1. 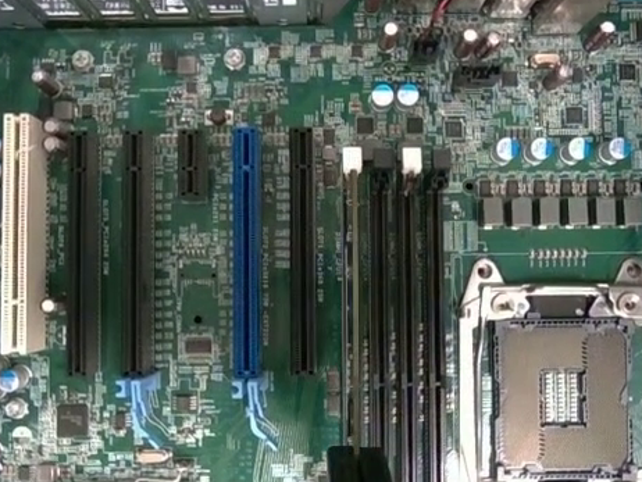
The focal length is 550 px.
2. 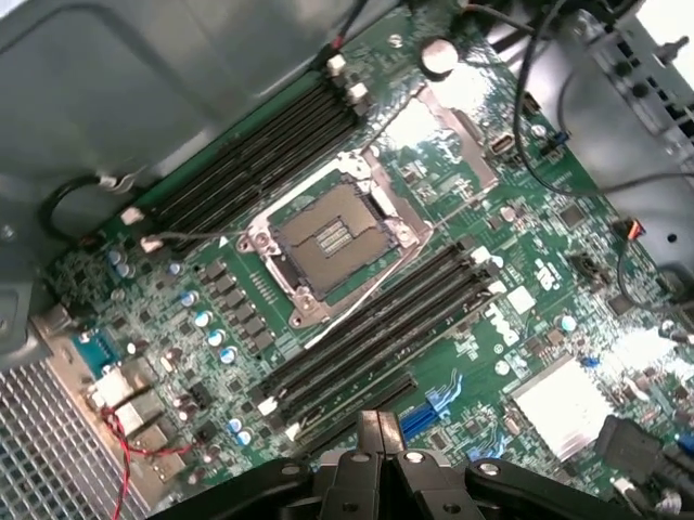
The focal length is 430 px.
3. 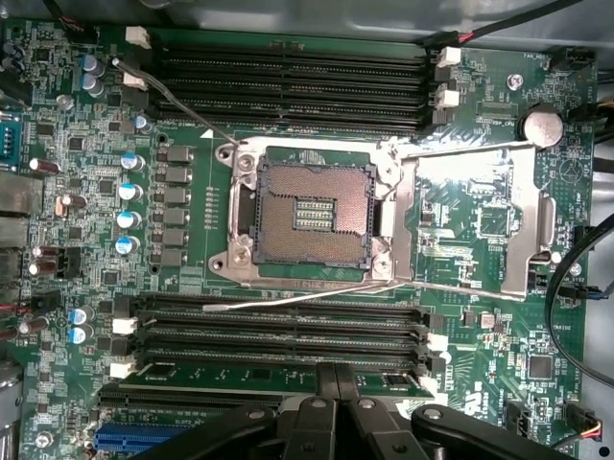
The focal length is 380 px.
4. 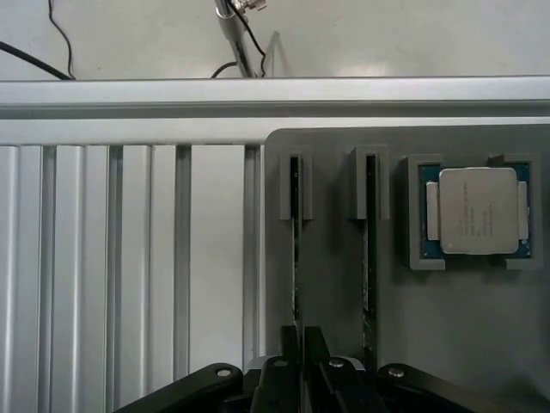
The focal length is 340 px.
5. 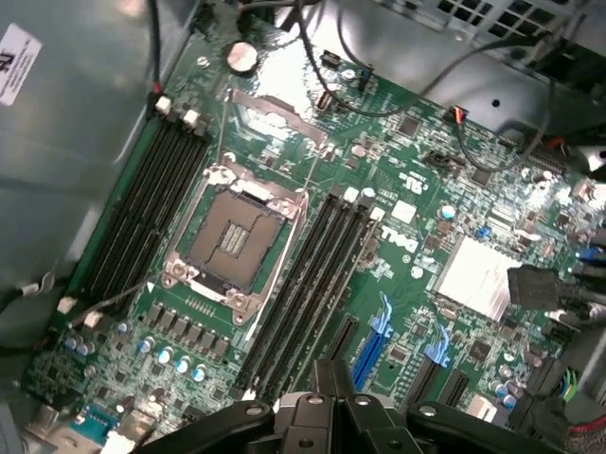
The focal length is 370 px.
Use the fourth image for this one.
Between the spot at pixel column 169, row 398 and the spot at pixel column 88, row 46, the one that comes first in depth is the spot at pixel column 169, row 398.
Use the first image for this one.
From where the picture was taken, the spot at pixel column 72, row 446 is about 20.1 centimetres away.
